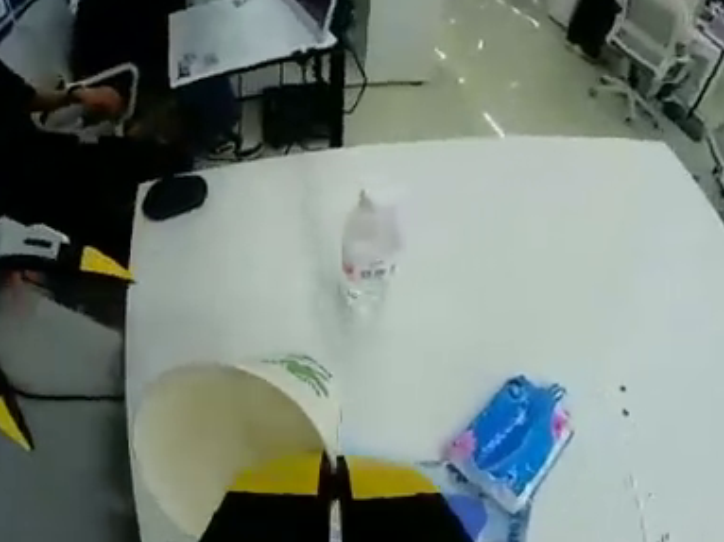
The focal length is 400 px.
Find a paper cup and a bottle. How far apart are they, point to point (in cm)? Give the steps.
Paper cup: pixel (210, 422), depth ≈ 11.3 cm
Bottle: pixel (371, 227), depth ≈ 35.5 cm
Offset in the image plane ≈ 11.6 cm
Depth offset = 35.5 - 11.3 = 24.2 cm
Distance = √(offset in the image plane² + depth offset²) = √(11.6² + 24.2²) = 26.8 cm
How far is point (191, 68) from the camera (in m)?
0.52
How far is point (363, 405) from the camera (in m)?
0.41
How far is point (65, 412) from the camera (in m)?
0.33
